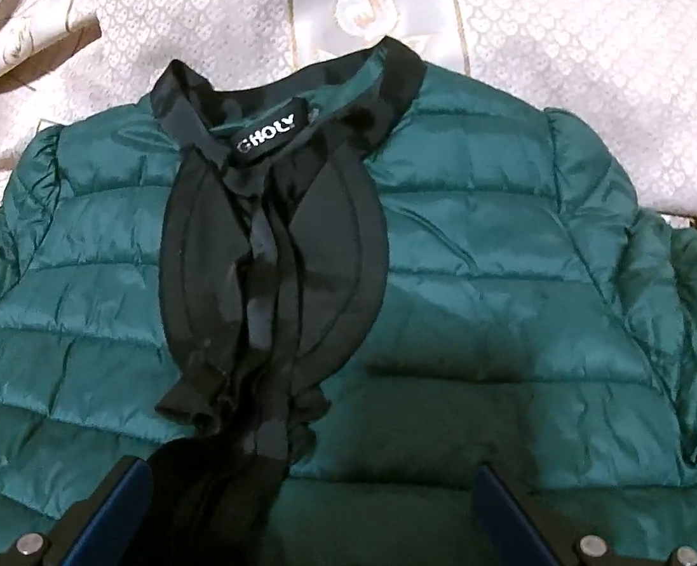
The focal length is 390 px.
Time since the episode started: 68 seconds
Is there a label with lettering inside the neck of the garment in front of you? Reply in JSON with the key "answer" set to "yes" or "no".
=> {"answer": "yes"}
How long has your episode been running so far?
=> 68 seconds
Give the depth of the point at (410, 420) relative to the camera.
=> 0.141 m
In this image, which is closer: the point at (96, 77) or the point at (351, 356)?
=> The point at (351, 356)
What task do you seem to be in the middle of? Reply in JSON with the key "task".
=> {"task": "handling or folding a jacket laid out flat"}
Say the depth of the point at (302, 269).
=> 0.191 m
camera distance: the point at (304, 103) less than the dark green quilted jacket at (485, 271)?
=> No
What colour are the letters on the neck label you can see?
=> The letters on the neck label are white.
